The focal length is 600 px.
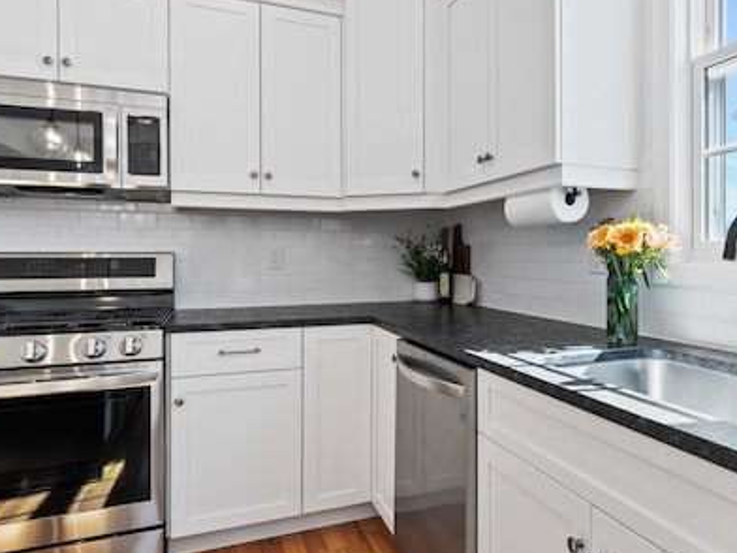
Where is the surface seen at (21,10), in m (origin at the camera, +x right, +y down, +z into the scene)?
(-1.30, -1.02, 2.50)

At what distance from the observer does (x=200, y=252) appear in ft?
9.92

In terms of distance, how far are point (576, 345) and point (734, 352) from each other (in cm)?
42

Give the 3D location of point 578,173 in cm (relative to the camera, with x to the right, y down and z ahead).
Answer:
(65, -32, 178)

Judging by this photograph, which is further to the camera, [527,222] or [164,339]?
[164,339]

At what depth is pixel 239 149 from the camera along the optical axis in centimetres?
275

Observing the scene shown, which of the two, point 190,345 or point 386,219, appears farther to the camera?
point 386,219

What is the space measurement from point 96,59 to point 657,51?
214 cm

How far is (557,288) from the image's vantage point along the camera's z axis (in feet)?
7.61

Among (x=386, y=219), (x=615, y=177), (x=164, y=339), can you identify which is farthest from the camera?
(x=386, y=219)

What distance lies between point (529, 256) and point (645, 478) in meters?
1.63

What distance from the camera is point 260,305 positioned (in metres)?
3.09

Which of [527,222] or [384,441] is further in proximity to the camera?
[384,441]

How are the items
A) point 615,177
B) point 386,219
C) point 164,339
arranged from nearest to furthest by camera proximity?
point 615,177, point 164,339, point 386,219

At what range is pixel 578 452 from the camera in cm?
117

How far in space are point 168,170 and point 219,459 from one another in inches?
47.1

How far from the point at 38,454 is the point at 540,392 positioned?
1822mm

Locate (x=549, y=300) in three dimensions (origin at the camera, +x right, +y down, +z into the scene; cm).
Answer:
(74, 10, 237)

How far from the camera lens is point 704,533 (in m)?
0.85

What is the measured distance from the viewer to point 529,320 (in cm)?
234

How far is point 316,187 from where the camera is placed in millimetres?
2849

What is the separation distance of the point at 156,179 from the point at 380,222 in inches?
44.5

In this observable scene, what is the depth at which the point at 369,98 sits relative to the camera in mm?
2783
